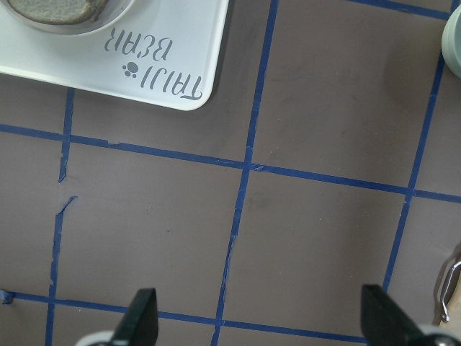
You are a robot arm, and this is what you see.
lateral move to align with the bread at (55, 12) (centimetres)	left: 22.5
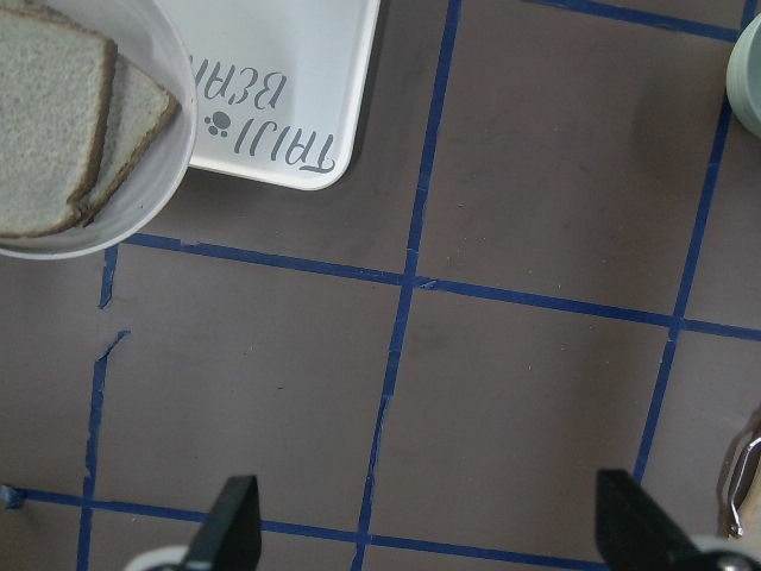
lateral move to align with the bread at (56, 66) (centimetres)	left: 20.0
